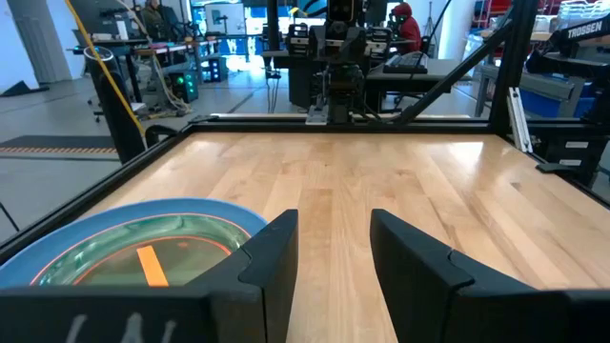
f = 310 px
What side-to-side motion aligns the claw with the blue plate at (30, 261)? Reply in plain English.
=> The side offset from the fingertips to the blue plate works out to 21.3 cm to the left.
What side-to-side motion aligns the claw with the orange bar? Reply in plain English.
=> The side offset from the fingertips to the orange bar works out to 14.2 cm to the left.
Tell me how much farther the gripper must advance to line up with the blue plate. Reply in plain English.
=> Looking down the gripper's axis, the fingertips are behind the blue plate by 9.2 cm.
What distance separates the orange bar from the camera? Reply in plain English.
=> The orange bar lies at roughly 25.5 cm from the camera.
